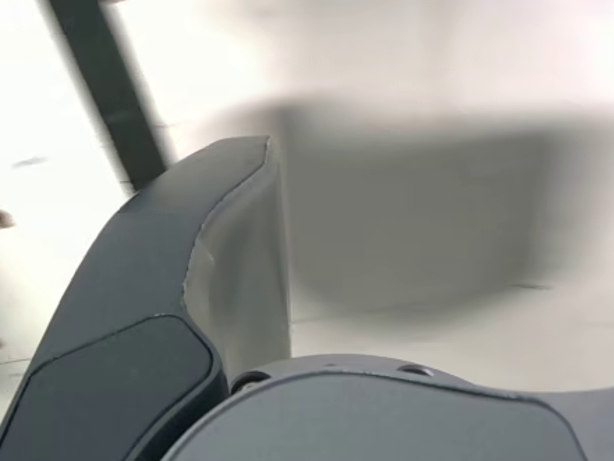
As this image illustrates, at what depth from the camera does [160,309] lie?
7.6 centimetres

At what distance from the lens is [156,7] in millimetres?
154

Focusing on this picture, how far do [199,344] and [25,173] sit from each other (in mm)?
146

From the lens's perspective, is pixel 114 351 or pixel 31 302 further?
pixel 31 302

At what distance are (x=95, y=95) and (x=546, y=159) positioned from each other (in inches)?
5.97

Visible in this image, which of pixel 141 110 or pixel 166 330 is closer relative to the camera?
pixel 166 330

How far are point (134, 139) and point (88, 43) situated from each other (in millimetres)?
34

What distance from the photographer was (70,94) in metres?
0.168

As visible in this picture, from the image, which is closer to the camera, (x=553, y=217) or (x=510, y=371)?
(x=553, y=217)

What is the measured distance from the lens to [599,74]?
6.71 inches

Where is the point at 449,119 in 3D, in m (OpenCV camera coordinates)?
(0.046, -0.036, 0.178)

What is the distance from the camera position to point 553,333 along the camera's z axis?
23.7cm

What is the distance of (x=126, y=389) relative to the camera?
67mm

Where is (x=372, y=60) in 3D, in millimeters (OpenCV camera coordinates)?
(20, -52, 166)

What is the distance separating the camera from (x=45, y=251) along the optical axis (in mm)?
205

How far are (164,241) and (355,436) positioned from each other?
4.6 cm

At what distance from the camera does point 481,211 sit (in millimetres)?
199

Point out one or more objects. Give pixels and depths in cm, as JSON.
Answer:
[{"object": "straight black tape strip", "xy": [103, 64], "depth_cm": 16.3}]
